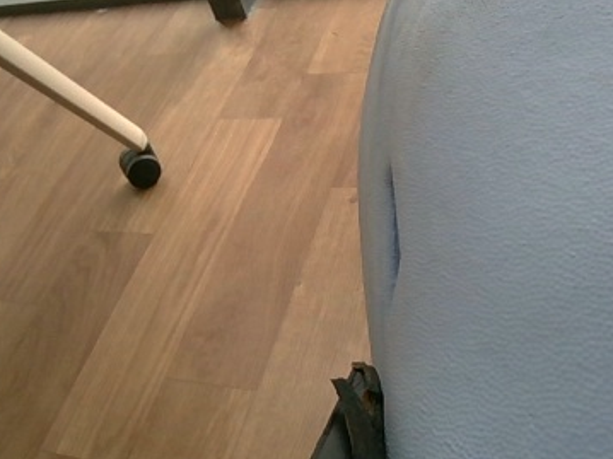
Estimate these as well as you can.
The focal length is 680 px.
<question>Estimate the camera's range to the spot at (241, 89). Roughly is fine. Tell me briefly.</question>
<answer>Roughly 42 inches from the viewpoint.</answer>
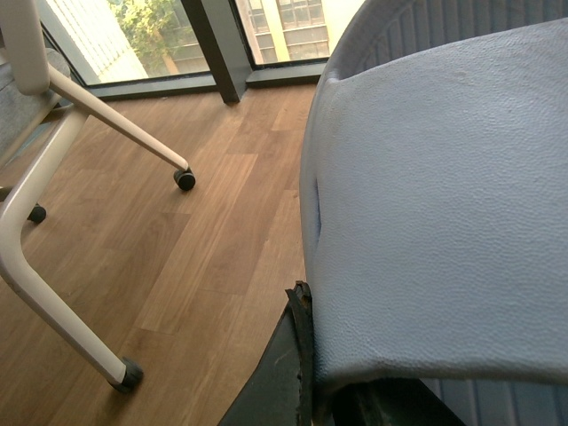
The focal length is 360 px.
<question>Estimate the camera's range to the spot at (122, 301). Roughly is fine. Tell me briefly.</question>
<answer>Roughly 30 inches from the viewpoint.</answer>
